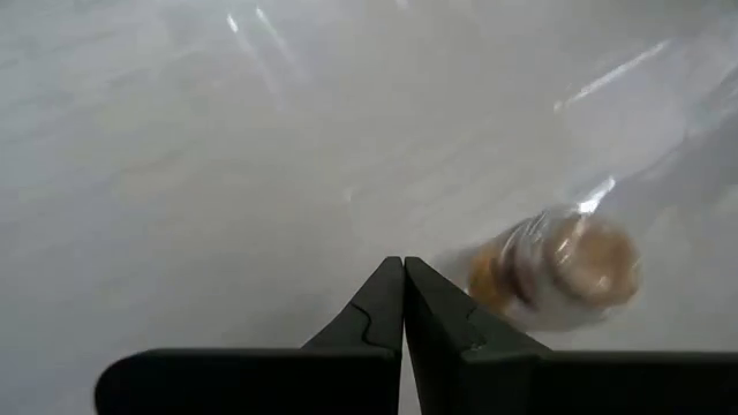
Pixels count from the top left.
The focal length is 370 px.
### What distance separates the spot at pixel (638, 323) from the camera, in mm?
175 mm, roughly.

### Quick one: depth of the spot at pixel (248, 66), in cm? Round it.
It's about 18 cm away.

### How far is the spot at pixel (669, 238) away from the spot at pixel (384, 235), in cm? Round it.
15 cm

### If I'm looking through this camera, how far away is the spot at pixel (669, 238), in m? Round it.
Looks like 0.20 m.

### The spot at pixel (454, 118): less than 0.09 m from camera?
no

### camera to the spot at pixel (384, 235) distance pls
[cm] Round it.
Close to 17 cm.

